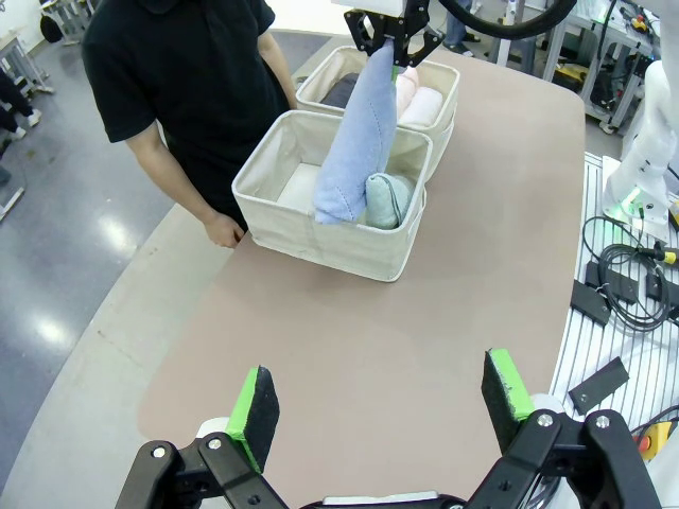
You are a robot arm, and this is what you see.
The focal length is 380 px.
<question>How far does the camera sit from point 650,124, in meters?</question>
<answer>0.644</answer>
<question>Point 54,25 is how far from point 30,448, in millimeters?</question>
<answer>4896</answer>
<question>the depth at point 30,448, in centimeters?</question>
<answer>126.6</answer>
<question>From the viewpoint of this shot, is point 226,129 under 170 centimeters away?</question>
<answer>Yes</answer>
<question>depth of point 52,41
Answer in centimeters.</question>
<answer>351.4</answer>
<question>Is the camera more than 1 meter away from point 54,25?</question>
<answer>Yes</answer>
